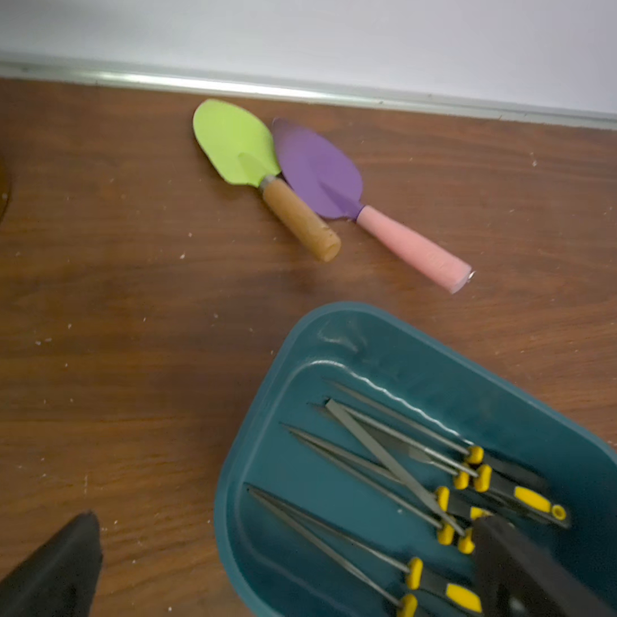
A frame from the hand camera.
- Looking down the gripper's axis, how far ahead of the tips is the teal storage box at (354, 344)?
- about 16.1 cm
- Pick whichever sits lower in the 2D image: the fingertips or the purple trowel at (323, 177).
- the fingertips
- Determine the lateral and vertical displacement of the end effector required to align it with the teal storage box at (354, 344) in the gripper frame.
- 5.1 cm to the right and 5.2 cm down
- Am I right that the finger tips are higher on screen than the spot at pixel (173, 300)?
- no
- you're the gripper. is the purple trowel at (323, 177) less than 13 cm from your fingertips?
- no
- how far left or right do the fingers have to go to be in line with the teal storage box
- 5.1 cm to the right
